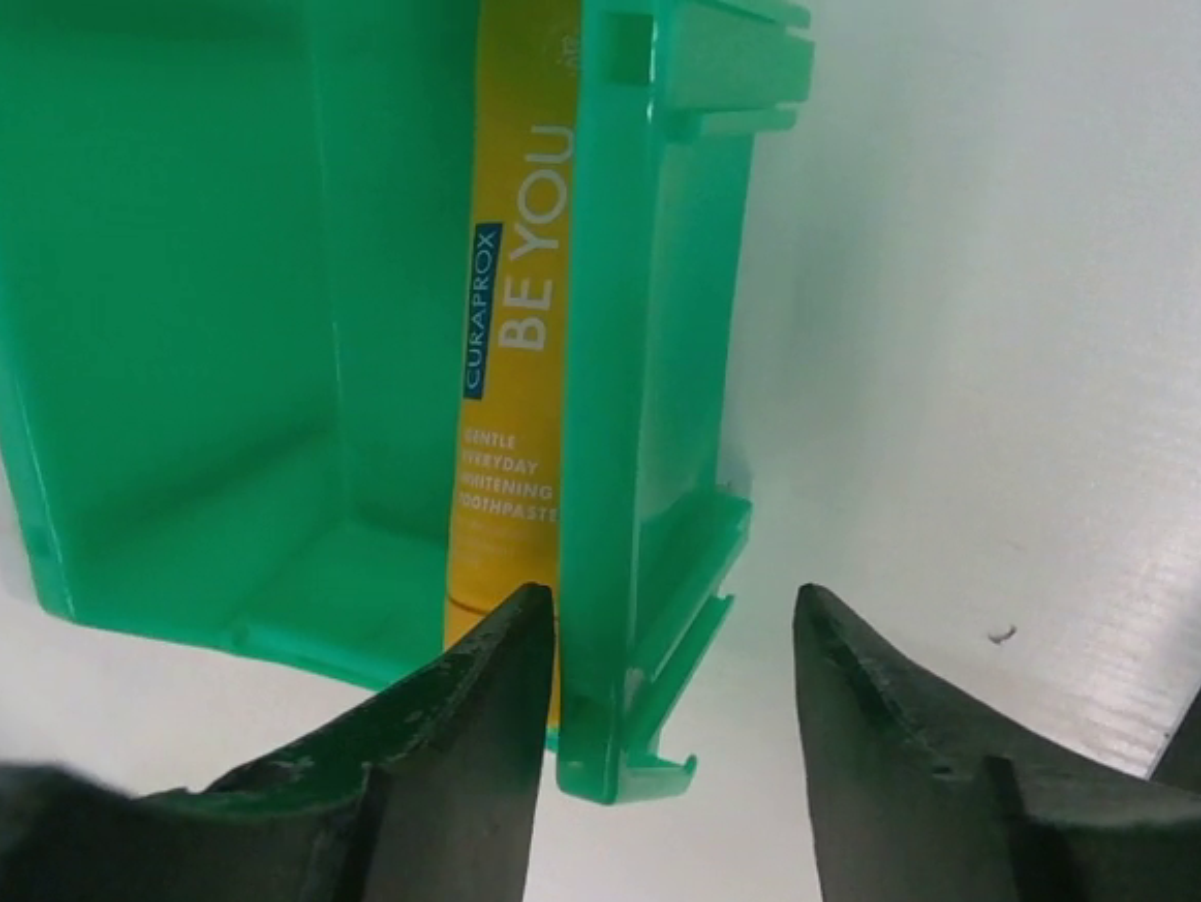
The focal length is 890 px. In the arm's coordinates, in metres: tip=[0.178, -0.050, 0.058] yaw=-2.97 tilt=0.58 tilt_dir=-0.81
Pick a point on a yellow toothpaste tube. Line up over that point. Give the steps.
Yellow toothpaste tube: pixel (526, 40)
Going straight down, the gripper lands at: (674, 597)
Gap right in the image ≈ -0.038 m
Gap up in the image ≈ 0.086 m
Image right, in the arm's axes = (cos(yaw), sin(yaw)) = (cos(-2.97), sin(-2.97)) = (-0.985, -0.171)
Image up, in the arm's axes = (-sin(yaw), cos(yaw)) = (0.171, -0.985)
Move = gap right × image right + gap up × image up = -0.038 × (-0.985, -0.171) + 0.086 × (0.171, -0.985) = (0.052, -0.078) m
New position = tip + move = (0.178, -0.050) + (0.052, -0.078) = (0.230, -0.128) m
Length of the move = √(0.052² + (-0.078)²) = 0.094 m
Lined up to begin with (within 0.02 m)? 0.094 ≥ 0.02, so no
